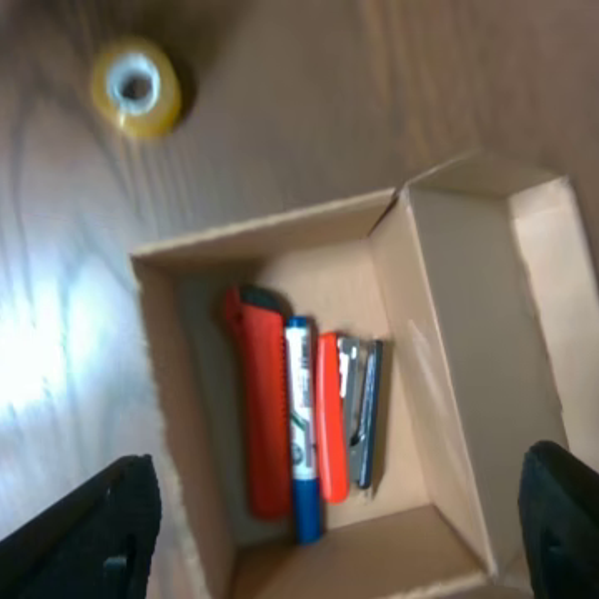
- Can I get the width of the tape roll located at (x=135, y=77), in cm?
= 5.4
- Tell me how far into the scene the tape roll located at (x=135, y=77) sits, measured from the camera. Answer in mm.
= 351
